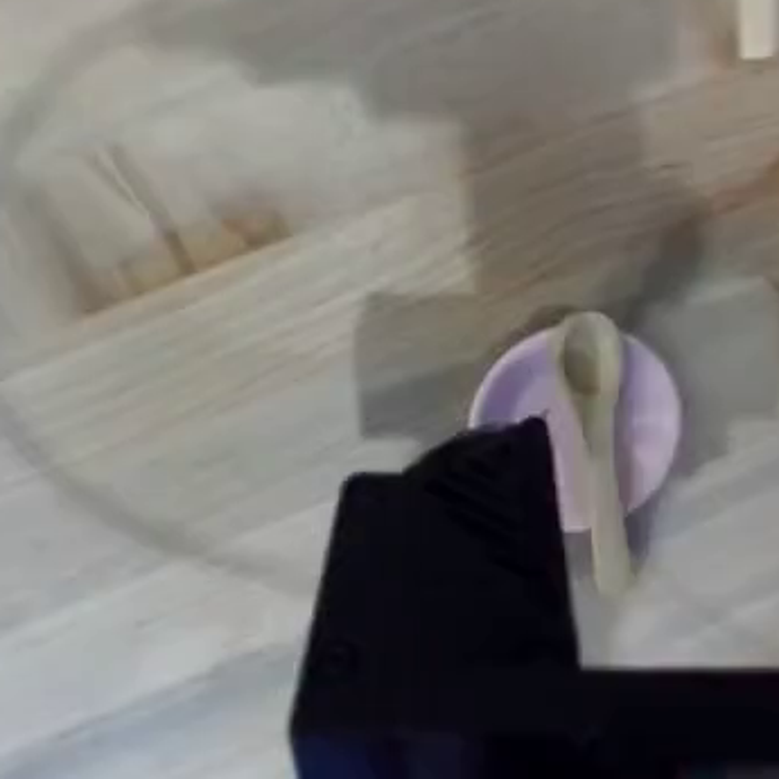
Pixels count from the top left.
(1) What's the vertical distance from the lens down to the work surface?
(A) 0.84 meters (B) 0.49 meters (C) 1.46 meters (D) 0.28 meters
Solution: (D)
